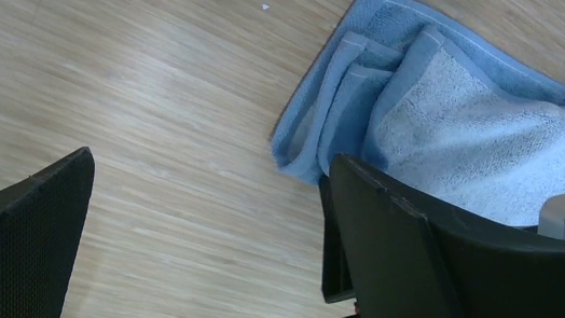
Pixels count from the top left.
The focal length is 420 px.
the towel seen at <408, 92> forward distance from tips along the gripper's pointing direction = 4.1 in
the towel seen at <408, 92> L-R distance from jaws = 5.0 in to the right
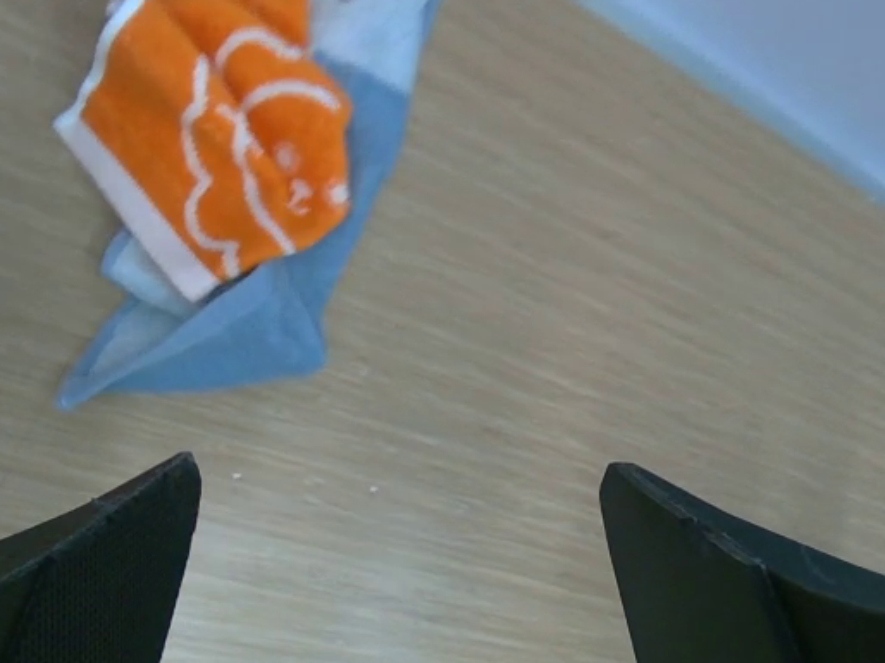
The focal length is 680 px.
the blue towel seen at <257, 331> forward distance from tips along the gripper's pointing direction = 6.4 in
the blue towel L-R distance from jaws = 3.1 in to the left
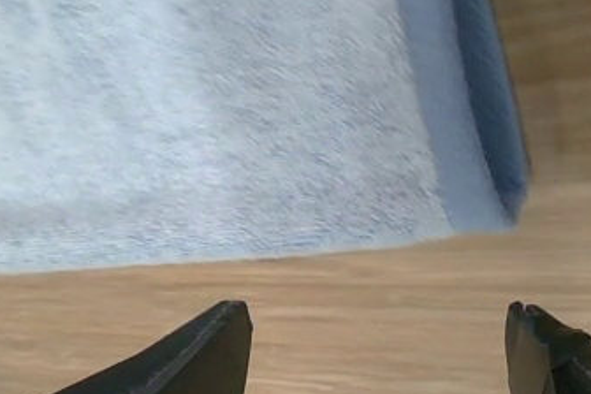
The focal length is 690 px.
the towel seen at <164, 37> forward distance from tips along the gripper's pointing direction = 3.9 in
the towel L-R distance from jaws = 2.6 in to the left
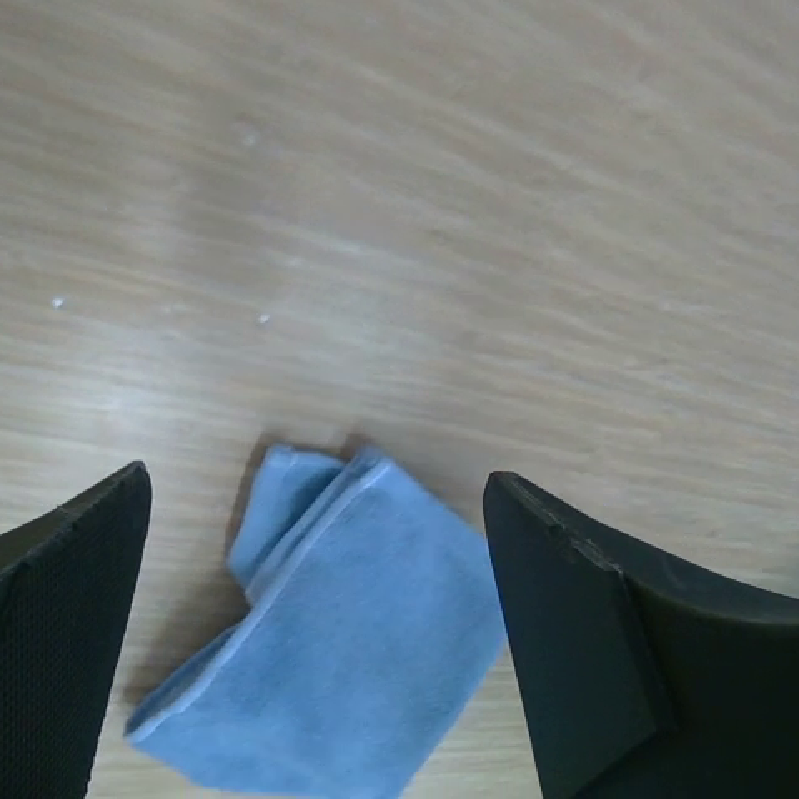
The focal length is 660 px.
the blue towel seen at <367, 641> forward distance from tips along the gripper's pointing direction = 1.1 in
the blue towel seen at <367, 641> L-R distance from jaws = 0.7 in to the right
